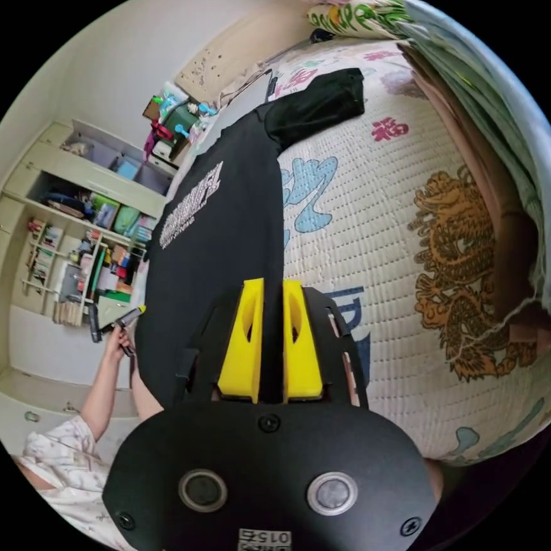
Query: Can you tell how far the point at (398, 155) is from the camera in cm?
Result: The depth is 15.3 centimeters.
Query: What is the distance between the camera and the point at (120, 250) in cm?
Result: Somewhere near 212.6 centimeters.
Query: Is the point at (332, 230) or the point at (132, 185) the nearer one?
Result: Should be the point at (332, 230).
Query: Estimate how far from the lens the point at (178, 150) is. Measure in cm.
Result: 174.2 centimeters from the camera.
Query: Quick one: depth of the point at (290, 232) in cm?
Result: Maybe 22.8 centimeters.
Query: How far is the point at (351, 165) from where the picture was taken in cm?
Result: Looks like 19.4 centimeters.
